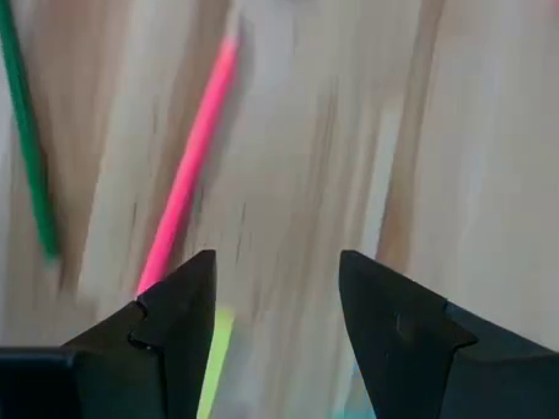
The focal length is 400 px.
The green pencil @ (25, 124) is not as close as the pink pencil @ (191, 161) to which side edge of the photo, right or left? Right.
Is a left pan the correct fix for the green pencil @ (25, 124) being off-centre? Yes.
